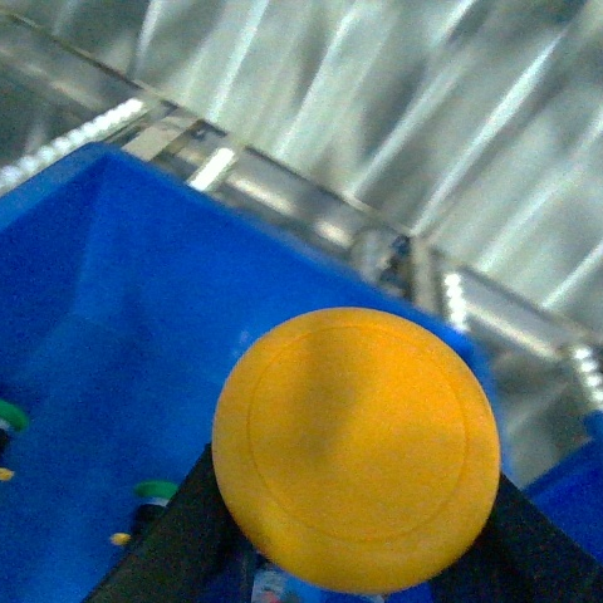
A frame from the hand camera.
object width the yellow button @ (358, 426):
40 mm
